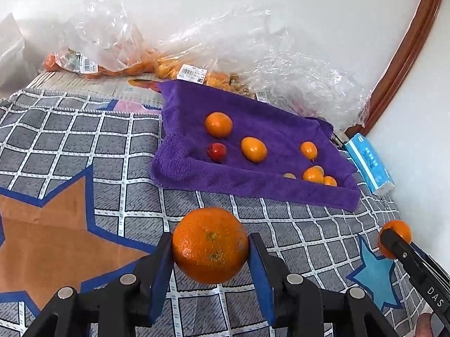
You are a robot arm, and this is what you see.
Query: Starting from the larger orange seen at (209,242), which way in the image do you go to reach the purple towel seen at (182,165): up or down?
A. up
B. down
Result: A
Query: Looking at this image, is the larger orange seen at (209,242) narrow enough for a gripper whose fingers open to 7 cm?
A. Yes
B. No
Result: A
Query: Compared with the purple towel seen at (182,165), is the larger orange seen at (209,242) farther from the camera or closer to it?
A. farther
B. closer
Result: B
